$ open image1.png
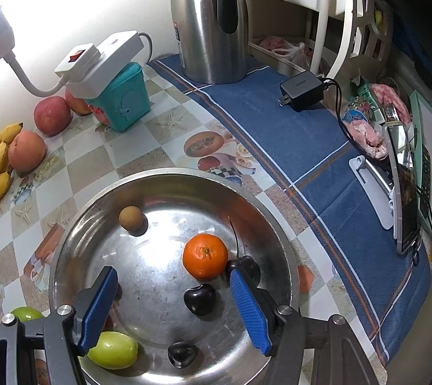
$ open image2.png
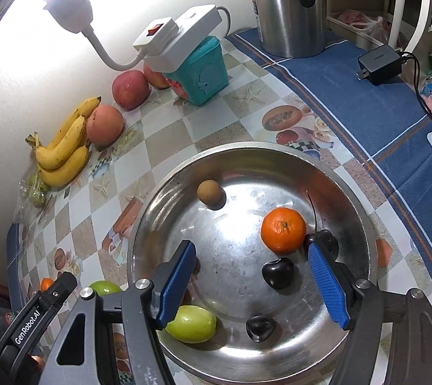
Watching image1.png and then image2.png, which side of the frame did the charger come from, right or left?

left

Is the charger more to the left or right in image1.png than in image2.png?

left

